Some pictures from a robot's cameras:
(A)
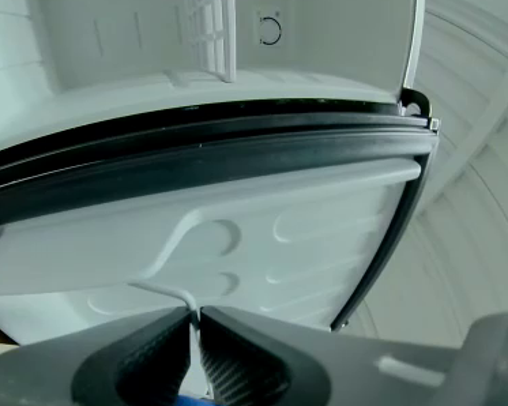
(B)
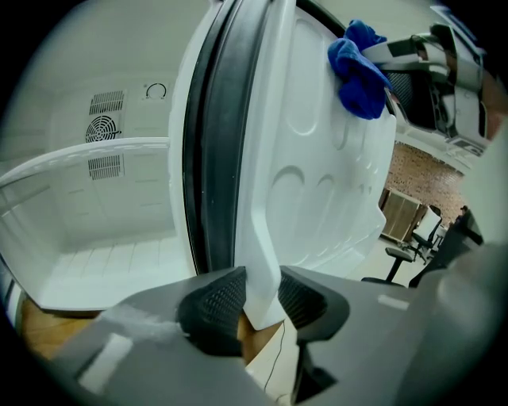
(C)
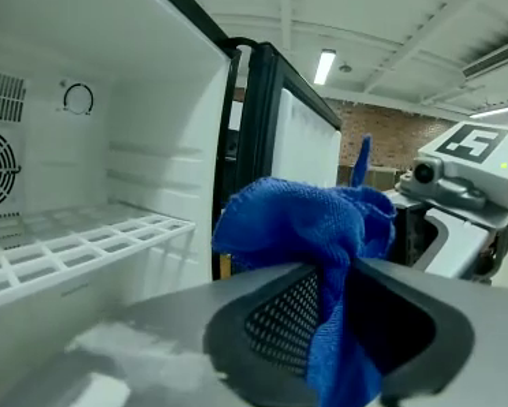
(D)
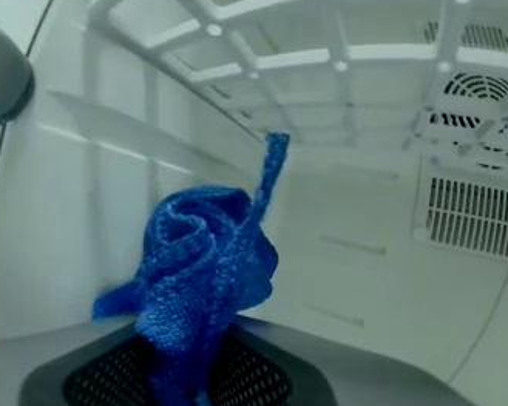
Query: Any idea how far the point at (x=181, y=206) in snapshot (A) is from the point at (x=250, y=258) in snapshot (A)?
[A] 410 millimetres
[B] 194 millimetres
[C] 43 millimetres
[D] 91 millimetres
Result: D
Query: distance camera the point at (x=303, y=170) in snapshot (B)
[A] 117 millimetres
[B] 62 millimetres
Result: A
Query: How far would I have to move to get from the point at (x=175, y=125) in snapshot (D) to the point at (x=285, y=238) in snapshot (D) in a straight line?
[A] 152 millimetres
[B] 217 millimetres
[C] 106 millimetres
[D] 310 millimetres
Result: A
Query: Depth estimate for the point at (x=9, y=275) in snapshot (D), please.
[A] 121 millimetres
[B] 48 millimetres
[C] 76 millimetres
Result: B
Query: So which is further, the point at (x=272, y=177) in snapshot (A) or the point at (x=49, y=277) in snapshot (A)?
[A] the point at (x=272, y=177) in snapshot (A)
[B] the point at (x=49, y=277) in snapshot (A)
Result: A
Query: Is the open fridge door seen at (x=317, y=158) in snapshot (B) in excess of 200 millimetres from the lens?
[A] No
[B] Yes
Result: A
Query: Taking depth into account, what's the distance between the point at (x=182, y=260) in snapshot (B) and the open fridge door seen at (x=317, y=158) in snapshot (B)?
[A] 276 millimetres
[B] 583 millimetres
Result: A
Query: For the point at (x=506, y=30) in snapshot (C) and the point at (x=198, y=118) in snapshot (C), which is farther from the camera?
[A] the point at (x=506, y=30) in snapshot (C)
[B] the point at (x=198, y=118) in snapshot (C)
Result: A
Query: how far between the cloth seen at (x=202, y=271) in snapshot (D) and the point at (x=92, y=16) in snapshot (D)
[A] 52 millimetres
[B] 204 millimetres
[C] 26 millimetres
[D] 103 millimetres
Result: D
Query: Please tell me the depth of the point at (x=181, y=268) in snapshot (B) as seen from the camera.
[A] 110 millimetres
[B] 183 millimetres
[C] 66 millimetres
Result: B
